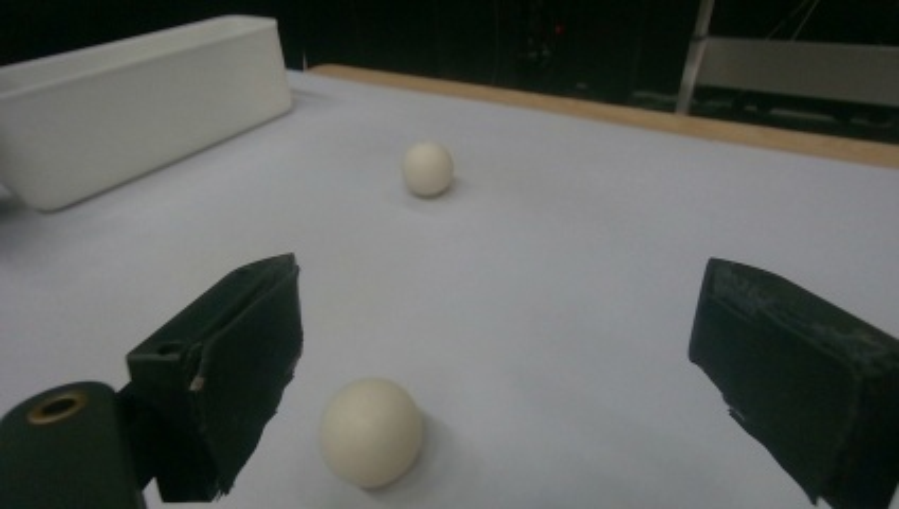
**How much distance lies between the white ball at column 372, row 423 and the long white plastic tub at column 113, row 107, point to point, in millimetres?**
Approximately 379 mm.

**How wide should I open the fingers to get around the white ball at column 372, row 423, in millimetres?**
38 mm wide.

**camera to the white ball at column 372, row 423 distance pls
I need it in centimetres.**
The white ball at column 372, row 423 sits about 17.0 cm away.

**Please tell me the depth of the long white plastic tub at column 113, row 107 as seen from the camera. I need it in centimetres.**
About 38.3 cm from the camera.

